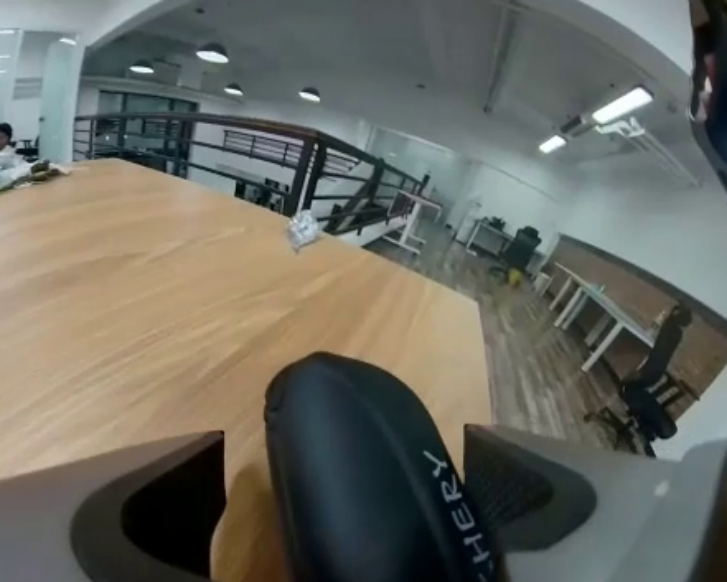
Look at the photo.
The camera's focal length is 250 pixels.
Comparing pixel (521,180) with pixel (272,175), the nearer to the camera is pixel (521,180).
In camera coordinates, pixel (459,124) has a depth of 5.08 meters.
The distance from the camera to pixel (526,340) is 2.37 meters.
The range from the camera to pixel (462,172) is 5.53 meters.
